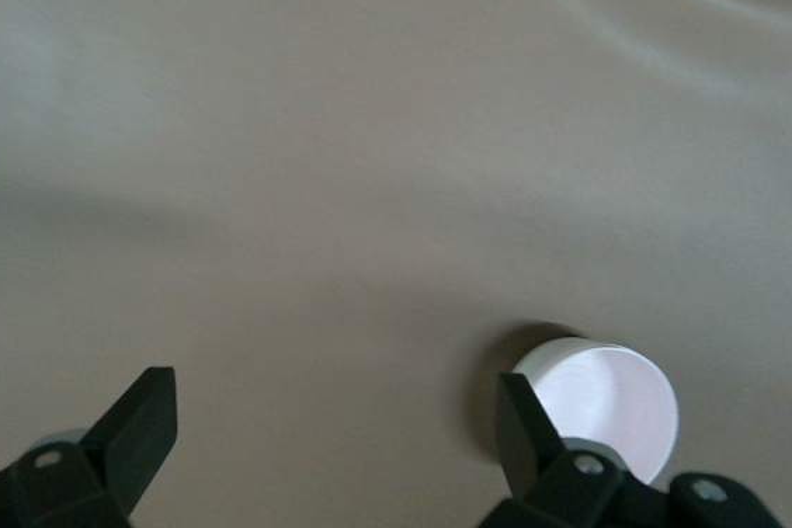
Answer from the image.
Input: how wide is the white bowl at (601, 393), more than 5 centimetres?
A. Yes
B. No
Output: A. Yes
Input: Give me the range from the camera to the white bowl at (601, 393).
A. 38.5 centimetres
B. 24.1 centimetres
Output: A. 38.5 centimetres
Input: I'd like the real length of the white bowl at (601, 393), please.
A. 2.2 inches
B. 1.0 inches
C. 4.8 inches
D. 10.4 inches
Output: C. 4.8 inches
